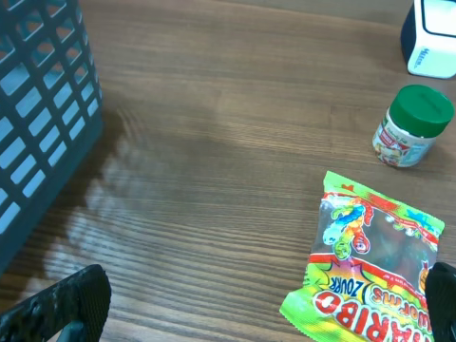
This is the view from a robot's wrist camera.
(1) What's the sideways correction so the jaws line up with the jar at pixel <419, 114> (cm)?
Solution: right: 16.4 cm
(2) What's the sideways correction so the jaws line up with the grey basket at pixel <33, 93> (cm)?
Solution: left: 19.6 cm
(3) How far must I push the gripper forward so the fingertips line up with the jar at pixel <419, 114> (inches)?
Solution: roughly 10.2 in
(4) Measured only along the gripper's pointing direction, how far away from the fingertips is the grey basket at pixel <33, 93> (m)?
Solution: roughly 0.185 m
